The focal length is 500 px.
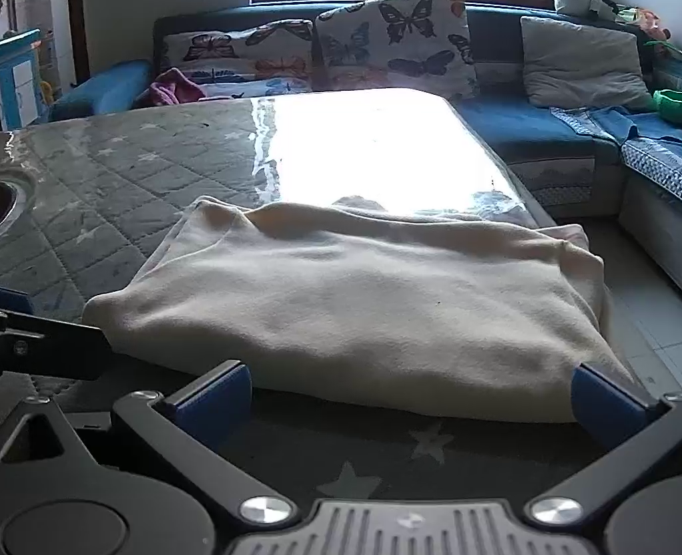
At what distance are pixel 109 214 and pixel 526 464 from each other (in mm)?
372

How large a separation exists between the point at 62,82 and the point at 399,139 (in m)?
4.501

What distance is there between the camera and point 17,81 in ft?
8.938

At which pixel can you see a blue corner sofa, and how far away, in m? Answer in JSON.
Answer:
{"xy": [544, 124], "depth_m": 1.607}

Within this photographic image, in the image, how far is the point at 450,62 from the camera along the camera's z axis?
6.040 feet

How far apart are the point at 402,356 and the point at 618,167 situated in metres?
1.665

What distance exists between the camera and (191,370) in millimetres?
231

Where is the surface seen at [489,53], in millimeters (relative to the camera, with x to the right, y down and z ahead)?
(629, -981, 1937)

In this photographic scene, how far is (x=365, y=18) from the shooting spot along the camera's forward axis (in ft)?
5.815

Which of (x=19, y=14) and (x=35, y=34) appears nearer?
(x=35, y=34)

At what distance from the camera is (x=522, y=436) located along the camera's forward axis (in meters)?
0.202

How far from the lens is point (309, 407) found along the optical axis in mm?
224

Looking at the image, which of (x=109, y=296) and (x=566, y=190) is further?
(x=566, y=190)

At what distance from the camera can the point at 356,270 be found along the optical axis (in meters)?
0.268

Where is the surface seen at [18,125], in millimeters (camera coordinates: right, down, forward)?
(-2312, -997, 2824)

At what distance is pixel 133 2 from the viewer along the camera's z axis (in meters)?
1.817

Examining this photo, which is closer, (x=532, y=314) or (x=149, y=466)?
(x=149, y=466)

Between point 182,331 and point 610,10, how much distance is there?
2513 millimetres
